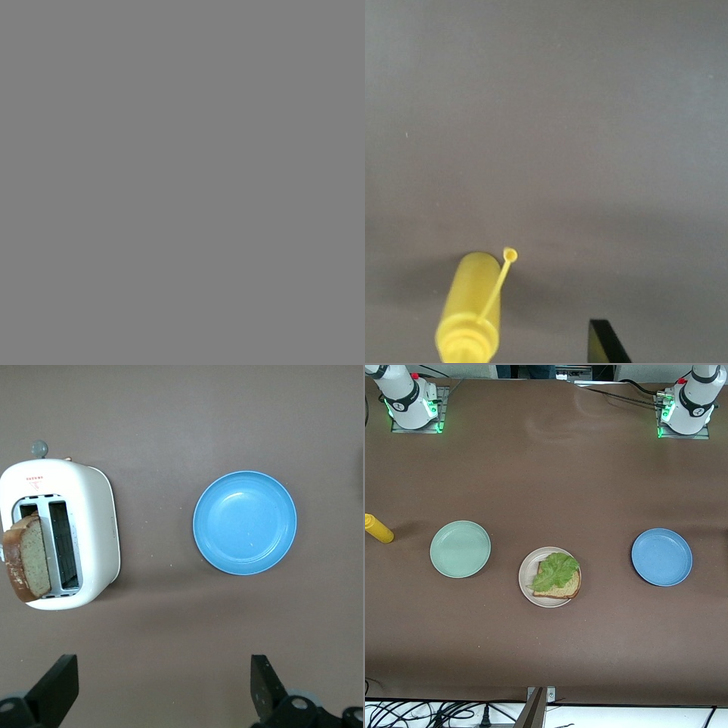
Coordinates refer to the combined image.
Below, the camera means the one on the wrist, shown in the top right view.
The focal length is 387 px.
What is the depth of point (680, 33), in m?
0.380
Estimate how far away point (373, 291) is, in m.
0.433
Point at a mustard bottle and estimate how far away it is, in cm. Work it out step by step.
Position in the image: (473, 318)
Edge pixels: (443, 307), (499, 319)
Span in the image = sqrt((499 - 443)^2 + (319 - 307)^2) = 57 px
True span: about 4.6 cm
Depth = focal length * true span / span in the image = 387 * 4.6 / 57 = 31.2 cm
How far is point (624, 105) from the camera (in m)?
0.393
